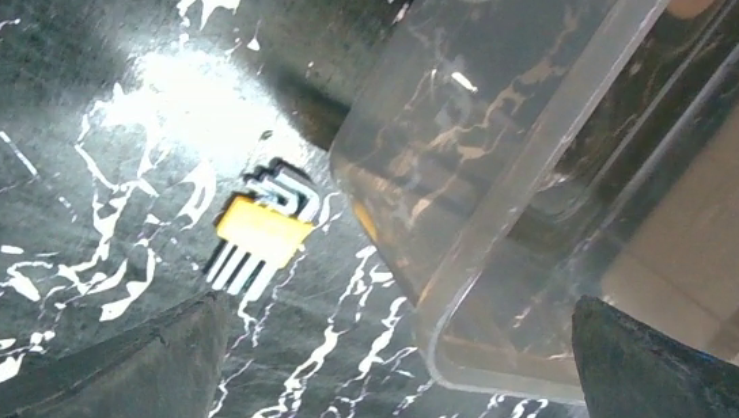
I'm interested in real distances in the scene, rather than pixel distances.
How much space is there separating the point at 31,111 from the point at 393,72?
0.117m

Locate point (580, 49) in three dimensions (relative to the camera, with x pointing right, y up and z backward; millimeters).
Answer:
(50, 38, -138)

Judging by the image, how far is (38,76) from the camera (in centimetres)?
18.3

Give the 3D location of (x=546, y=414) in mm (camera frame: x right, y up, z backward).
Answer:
(142, -165, -454)

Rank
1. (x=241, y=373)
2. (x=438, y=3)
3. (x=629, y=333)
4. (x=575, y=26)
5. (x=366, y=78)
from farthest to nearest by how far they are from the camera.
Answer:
(x=241, y=373)
(x=366, y=78)
(x=438, y=3)
(x=575, y=26)
(x=629, y=333)

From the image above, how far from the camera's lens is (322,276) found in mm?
274

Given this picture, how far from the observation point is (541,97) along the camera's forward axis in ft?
0.468

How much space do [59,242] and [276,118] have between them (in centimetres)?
8.8

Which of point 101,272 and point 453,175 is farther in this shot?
point 101,272

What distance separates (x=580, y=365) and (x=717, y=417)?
62mm

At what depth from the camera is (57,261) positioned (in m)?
0.216

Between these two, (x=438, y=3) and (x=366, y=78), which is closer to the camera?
(x=438, y=3)

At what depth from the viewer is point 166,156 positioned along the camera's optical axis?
0.213 m

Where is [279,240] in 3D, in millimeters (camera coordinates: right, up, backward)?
(-37, -13, -245)

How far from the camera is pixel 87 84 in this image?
0.190 meters

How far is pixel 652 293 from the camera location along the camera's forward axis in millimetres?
311

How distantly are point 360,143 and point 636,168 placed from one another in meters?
0.193

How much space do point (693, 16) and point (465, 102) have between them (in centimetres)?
18.6

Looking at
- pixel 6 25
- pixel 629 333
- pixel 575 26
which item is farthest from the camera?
pixel 6 25

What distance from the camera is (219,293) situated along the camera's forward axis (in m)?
0.253

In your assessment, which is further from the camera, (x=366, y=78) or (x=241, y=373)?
(x=241, y=373)

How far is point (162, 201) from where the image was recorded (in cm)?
22.1

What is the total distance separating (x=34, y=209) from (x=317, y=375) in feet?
0.529
